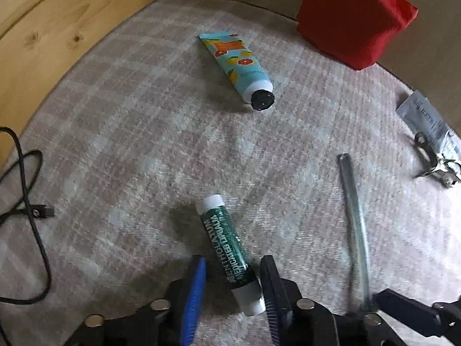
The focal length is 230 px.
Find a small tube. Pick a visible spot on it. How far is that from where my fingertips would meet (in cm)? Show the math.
Where the fingertips would meet: at (233, 261), depth ≈ 13.1 cm
Small tube: at (242, 280), depth ≈ 10.5 cm
Ahead = object depth - fingertip depth = 10.5 - 13.1 = -2.6 cm
Right of the fingertips ≈ 0.5 cm
Down from the fingertips ≈ 0.3 cm
Total distance = √(ahead² + right² + down²) = √((-2.6)² + 0.5² + 0.3²) = 2.7 cm
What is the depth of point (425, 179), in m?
0.15
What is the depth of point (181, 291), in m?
0.09
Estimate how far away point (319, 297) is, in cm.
11.8
